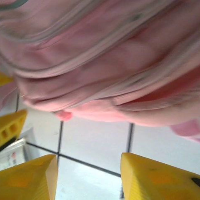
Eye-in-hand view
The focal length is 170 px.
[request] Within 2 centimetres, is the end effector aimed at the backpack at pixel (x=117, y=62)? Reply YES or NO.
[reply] NO
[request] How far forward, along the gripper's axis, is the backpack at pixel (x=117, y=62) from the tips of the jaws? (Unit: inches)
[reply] 2.9
